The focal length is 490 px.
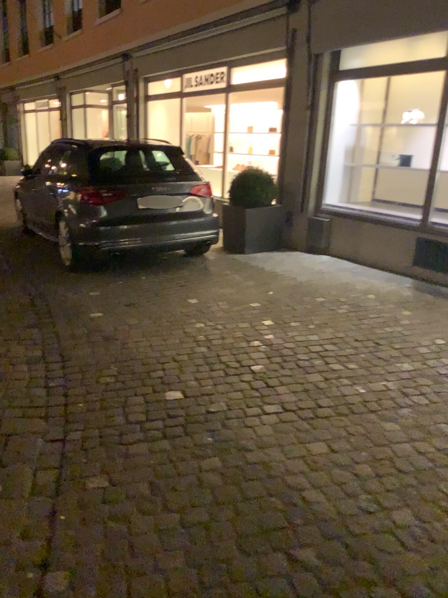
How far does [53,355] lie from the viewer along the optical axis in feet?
10.7

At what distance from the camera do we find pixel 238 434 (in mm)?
2393

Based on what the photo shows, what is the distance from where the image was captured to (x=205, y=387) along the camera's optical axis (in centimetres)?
285

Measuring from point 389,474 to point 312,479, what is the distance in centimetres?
34

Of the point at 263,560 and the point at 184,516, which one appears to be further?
the point at 184,516

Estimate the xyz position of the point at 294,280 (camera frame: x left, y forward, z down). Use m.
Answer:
(-0.72, 4.98, -0.12)

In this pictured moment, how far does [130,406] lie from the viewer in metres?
2.65

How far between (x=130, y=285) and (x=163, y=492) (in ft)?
9.98

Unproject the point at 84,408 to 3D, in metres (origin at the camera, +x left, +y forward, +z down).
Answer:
(0.74, 2.62, 0.62)

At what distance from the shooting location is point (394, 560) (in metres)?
1.67

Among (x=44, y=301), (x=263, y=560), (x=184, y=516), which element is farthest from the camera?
(x=44, y=301)

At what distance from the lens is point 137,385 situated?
2.88 meters

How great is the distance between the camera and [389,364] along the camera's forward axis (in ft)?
10.3

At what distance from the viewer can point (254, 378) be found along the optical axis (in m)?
2.96

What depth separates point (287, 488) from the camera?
2.02 m

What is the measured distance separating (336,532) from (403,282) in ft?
11.6

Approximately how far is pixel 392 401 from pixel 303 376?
534 millimetres

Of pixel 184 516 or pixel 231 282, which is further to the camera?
pixel 231 282

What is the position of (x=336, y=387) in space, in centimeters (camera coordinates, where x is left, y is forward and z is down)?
(-65, 285, 55)

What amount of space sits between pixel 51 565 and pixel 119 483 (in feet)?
1.42

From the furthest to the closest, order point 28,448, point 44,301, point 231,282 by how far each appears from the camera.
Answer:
point 231,282 > point 44,301 > point 28,448

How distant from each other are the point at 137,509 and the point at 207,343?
1.67 m
